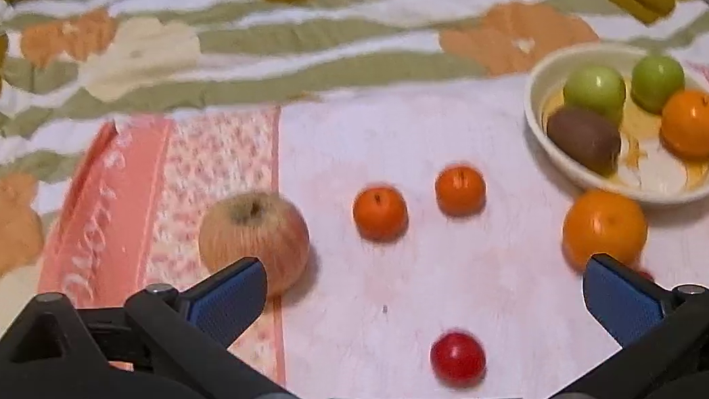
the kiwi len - 6 cm.
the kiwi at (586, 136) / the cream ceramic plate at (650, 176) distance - 7 cm.
